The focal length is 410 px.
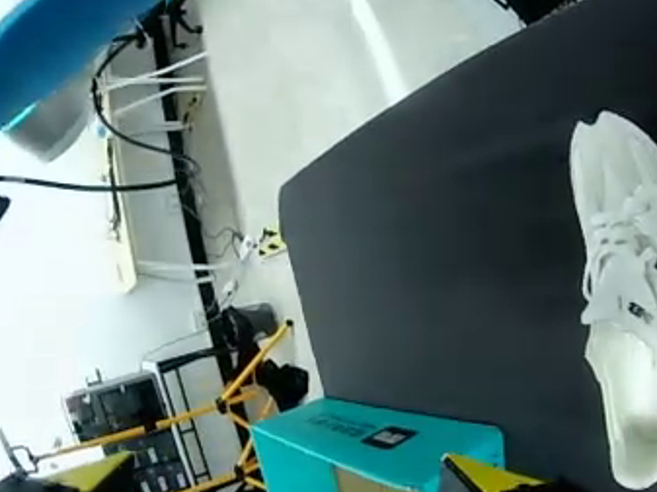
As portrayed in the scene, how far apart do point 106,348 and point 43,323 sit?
1.702 ft

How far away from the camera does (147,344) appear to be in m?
2.79

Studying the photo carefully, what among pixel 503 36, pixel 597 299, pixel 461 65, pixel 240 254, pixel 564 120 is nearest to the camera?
pixel 597 299

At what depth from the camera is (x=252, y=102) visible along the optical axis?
228.3 centimetres

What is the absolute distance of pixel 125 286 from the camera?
265.0 cm

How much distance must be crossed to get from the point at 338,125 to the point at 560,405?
154.6 cm

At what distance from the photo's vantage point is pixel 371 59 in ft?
4.92

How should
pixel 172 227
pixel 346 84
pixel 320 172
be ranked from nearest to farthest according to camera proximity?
1. pixel 320 172
2. pixel 346 84
3. pixel 172 227

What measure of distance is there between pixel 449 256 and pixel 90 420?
2.60 meters

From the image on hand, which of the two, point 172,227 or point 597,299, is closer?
point 597,299

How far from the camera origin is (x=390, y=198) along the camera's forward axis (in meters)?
0.54

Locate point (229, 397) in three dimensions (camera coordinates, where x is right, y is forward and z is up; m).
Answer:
(-0.609, 2.358, -0.925)

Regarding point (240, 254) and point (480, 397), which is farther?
point (240, 254)

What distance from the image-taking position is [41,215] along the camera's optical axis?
253.6 cm

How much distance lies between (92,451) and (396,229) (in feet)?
9.05

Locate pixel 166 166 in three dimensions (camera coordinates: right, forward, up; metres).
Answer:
(-1.329, 3.229, 0.701)

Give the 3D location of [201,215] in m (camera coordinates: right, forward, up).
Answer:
(-1.006, 3.195, 0.262)

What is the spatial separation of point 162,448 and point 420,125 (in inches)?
102.66

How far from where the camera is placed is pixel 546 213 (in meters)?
0.36

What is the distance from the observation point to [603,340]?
238mm

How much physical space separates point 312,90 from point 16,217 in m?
2.34

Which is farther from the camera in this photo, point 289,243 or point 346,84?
point 346,84

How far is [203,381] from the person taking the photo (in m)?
2.95
